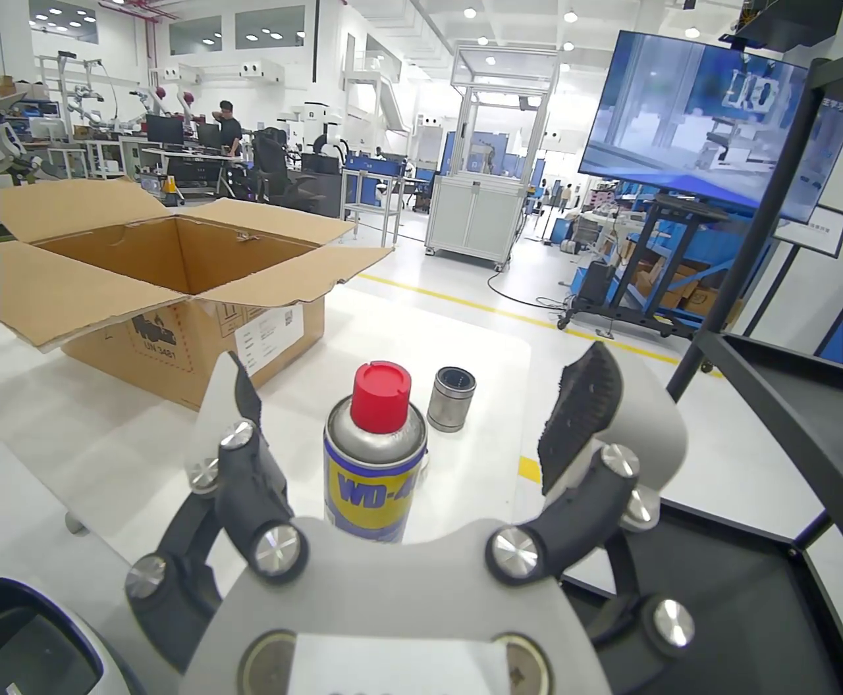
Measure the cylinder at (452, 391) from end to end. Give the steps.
True size ≈ 8.3 cm
Edges: (443, 431), (458, 368)
Size in the image = √((458 − 443)² + (431 − 368)²) = 65 px
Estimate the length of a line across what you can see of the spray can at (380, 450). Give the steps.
True size ≈ 6.0 cm
Edges: (323, 435), (421, 462)
Size in the image = √((421 − 323)² + (462 − 435)²) = 102 px
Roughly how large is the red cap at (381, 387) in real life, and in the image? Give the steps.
True size ≈ 4.2 cm
Edges: (376, 433), (384, 361)
Size in the image = √((384 − 376)² + (433 − 361)²) = 72 px
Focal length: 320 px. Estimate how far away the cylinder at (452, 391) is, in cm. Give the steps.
Distance from the camera = focal length × true size ÷ size in the image = 320 × 8.3 ÷ 65 = 40.9 cm
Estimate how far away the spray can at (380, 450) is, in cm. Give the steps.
Distance from the camera = focal length × true size ÷ size in the image = 320 × 6.0 ÷ 102 = 18.8 cm
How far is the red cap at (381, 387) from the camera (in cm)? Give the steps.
Distance from the camera = focal length × true size ÷ size in the image = 320 × 4.2 ÷ 72 = 18.7 cm
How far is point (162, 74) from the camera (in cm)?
537.8
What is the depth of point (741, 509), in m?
1.102
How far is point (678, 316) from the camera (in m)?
2.549
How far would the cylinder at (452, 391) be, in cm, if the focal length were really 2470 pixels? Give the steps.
Distance from the camera = focal length × true size ÷ size in the image = 2470 × 8.3 ÷ 65 = 315.4 cm
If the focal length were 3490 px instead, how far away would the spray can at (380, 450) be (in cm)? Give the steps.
Distance from the camera = focal length × true size ÷ size in the image = 3490 × 6.0 ÷ 102 = 205.3 cm
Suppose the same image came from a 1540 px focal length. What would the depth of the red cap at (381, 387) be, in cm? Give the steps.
Distance from the camera = focal length × true size ÷ size in the image = 1540 × 4.2 ÷ 72 = 89.8 cm
